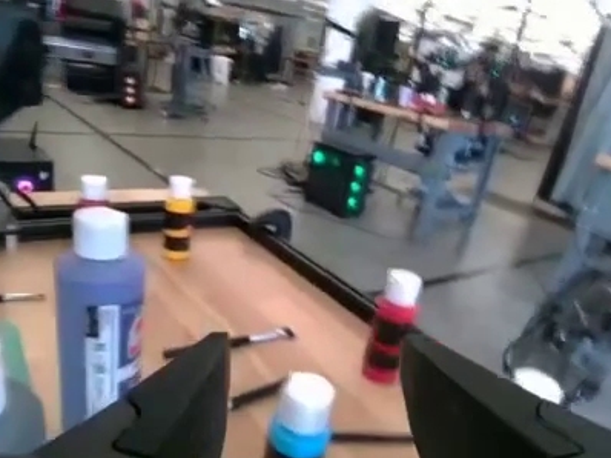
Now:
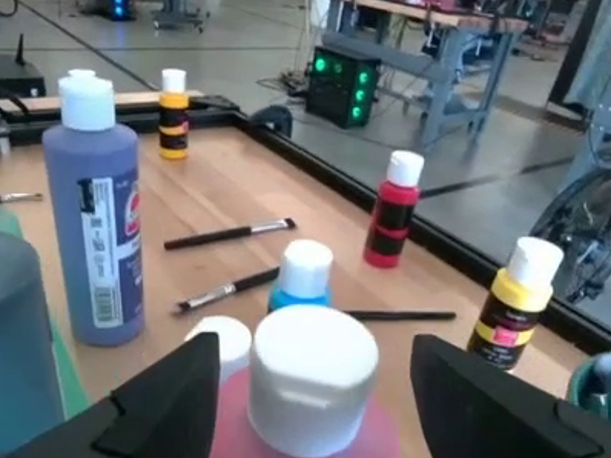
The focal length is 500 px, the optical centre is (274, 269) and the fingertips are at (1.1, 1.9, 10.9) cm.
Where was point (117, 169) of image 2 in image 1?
[125, 298]
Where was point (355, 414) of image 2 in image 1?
out of view
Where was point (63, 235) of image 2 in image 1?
[65, 354]
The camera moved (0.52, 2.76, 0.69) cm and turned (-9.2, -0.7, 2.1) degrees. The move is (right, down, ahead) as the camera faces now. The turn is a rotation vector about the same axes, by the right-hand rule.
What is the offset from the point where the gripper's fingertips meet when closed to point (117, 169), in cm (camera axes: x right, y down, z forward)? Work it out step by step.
Same point in image 1: (125, 298)
Lens distortion: small
Without the rotation = (125, 298) rotated by (9.2, 0.7, -2.1) degrees = (131, 223)
Parallax in y = 223 - 169 = 54 px
Pixels from centre = 223 - 269 = -46 px
Depth = (focal length * move down - pixels from centre * move ahead) / parallax = (500 * 2.76 - (-46) * 0.69) / 54 = (1380 - (-31.74)) / 54 = 1411.74 / 54 = 26.1 cm
Right of the camera = (x - centre x) * depth / focal length = (117 - 274) * 26.1 / 500 = -8.2 cm
Down from the camera = (y - centre y) * depth / focal length = (169 - 269) * 26.1 / 500 = -5.2 cm
Offset = (right, down, depth) - fingertips = (-8.2, -5.2, 26.1) - (1.1, 1.9, 10.9) = (-9.3, -7.1, 15.2) cm
Would closing now pinch that exact spot? no
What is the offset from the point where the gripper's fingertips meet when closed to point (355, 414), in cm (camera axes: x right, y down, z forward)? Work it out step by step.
Same point in image 1: out of view, so can't triangulate
Depth: about 10.2 cm
Right of the camera = (x - centre x) * depth / focal length = (355 - 274) * 10.2 / 500 = 1.7 cm
Down from the camera = (y - centre y) * depth / focal length = (414 - 269) * 10.2 / 500 = 3.0 cm
Offset = (right, down, depth) - fingertips = (1.7, 3.0, 10.2) - (1.1, 1.9, 10.9) = (0.6, 1.1, -0.7) cm
Would closing now pinch that exact spot? yes
